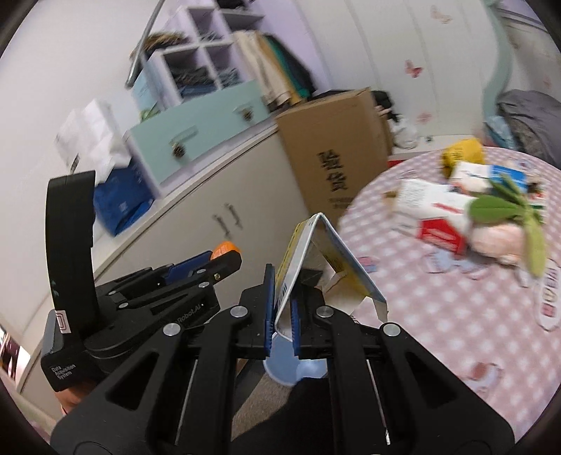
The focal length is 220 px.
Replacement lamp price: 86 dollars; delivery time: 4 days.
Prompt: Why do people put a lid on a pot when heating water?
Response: A lid keeps the heat in, so the water boils sooner.

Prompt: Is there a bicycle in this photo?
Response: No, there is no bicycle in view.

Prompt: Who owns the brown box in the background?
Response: Can't tell from the photo.

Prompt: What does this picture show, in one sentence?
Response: A black gripper holds a thin white object in a room with a patterned cloth-covered surface, a brown box and pale furniture.

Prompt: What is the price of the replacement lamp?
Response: 86 dollars

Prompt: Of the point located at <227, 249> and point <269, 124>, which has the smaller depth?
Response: The point located at <227, 249>

